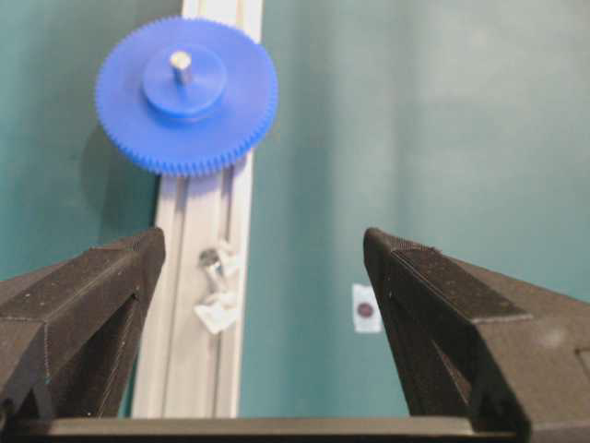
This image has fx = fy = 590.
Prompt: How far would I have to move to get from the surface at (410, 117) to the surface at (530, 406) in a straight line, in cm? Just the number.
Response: 37.4

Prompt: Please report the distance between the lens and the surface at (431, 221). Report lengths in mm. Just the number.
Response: 407

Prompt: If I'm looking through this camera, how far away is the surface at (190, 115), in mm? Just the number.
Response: 368

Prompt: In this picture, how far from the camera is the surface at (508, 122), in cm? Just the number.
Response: 44.0

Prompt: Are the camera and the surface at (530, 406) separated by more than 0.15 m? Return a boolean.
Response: False

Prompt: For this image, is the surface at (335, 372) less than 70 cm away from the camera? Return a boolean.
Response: True

